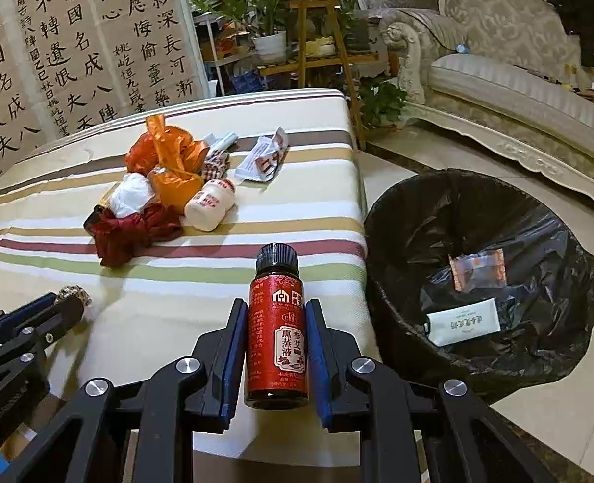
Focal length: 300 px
What's the camera's distance to pixel x=306, y=360? [centimetres] Answer in a sentence.
=> The distance from the camera to pixel x=306, y=360 is 10.7 centimeters.
What's the camera's distance to pixel x=307, y=374? [centimetres] Answer in a sentence.
=> The distance from the camera to pixel x=307, y=374 is 10.4 centimeters.
What's the camera's distance to pixel x=383, y=34? [centimetres] Answer in a sentence.
=> The distance from the camera to pixel x=383, y=34 is 133.4 centimeters.
What's the camera's distance to pixel x=136, y=92? [centimetres] Answer in a sentence.
=> The distance from the camera to pixel x=136, y=92 is 90.0 centimeters.
What's the camera's distance to pixel x=430, y=300? [centimetres] Answer in a sentence.
=> The distance from the camera to pixel x=430, y=300 is 27.4 centimeters.
What's the camera's distance to pixel x=287, y=435? [centimetres] Answer in a sentence.
=> The distance from the camera to pixel x=287, y=435 is 10.8 centimeters.
